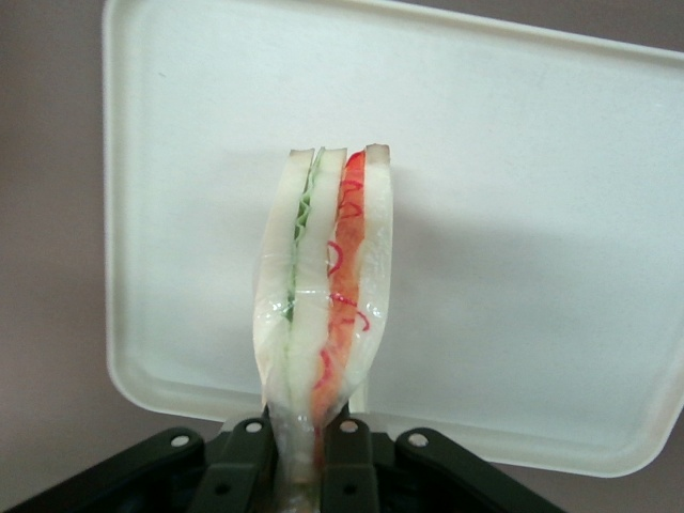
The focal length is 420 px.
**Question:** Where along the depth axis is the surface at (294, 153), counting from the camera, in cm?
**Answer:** Roughly 18 cm.

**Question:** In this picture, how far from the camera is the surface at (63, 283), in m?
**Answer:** About 0.27 m.

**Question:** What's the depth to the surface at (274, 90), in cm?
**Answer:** About 23 cm.

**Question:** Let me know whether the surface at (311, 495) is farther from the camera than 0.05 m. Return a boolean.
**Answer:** True

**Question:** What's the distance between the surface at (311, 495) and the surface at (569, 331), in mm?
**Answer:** ~223 mm

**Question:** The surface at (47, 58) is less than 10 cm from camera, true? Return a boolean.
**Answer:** False

